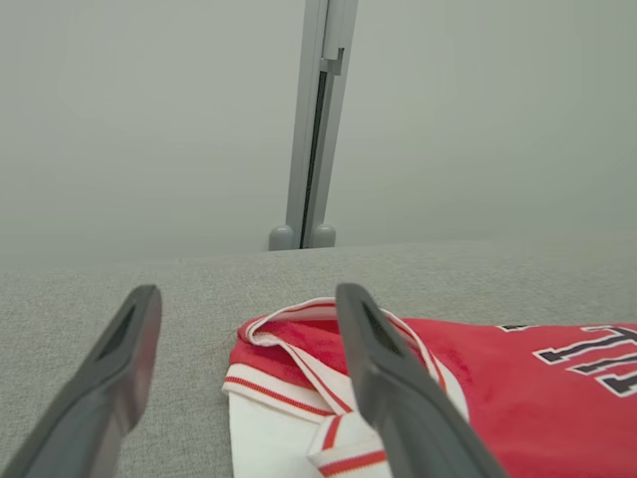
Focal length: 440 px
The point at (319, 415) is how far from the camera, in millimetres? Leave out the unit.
203

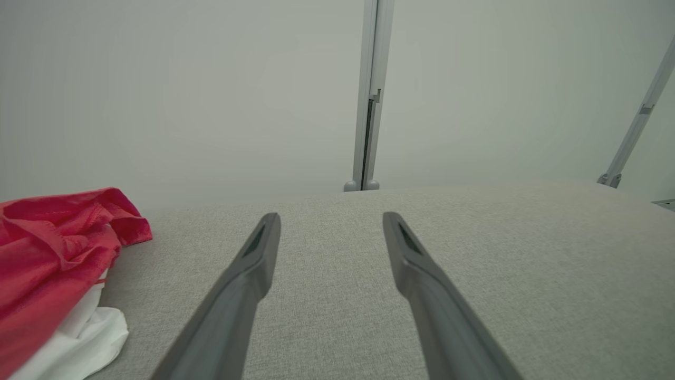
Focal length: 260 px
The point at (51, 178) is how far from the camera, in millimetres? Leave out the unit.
610

